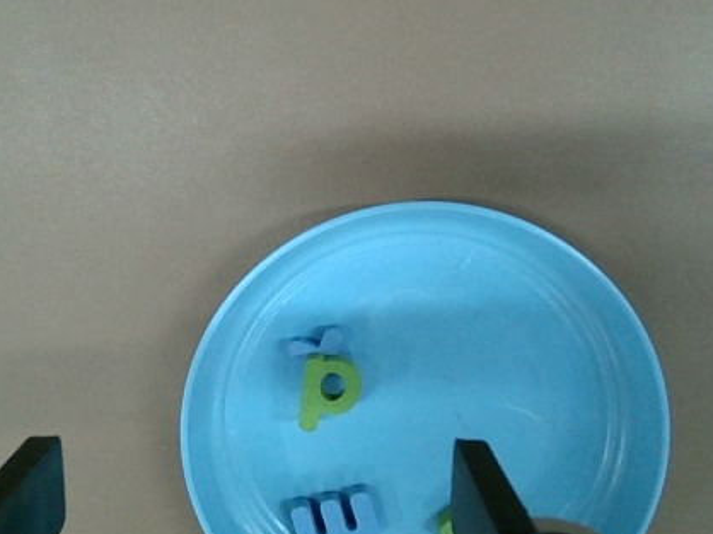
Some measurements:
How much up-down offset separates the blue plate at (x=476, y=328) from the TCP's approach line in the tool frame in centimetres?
0.7cm up
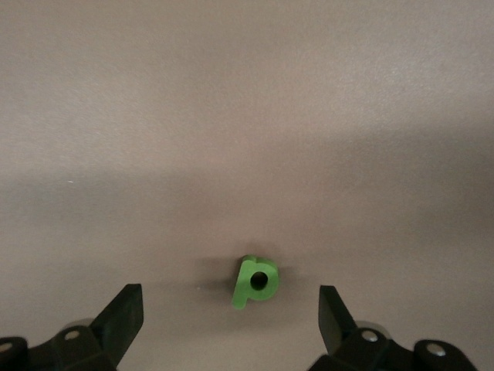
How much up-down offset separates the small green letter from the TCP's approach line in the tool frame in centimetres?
0.5cm up
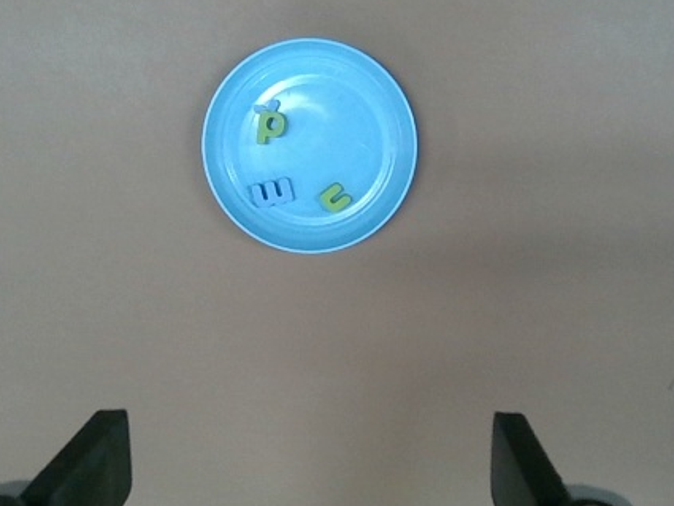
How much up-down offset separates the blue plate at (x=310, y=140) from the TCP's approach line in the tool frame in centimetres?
9.6cm up
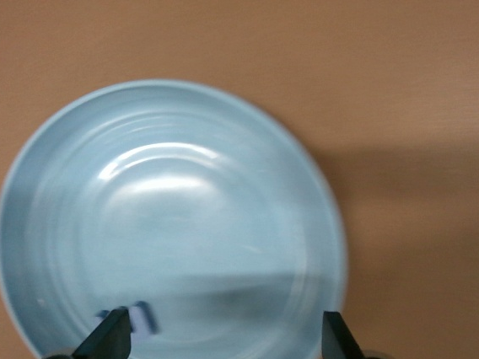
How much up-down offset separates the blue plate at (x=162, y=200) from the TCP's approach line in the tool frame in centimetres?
6.3cm up
